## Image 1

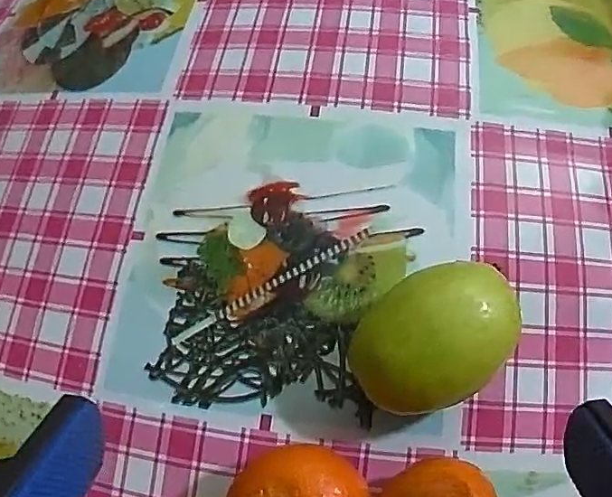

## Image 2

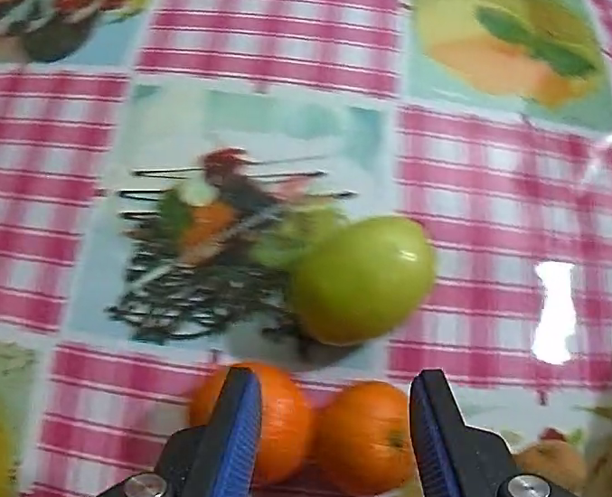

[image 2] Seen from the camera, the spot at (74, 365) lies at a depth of 19.2 cm.
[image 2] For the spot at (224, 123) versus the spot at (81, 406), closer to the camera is the spot at (81, 406).
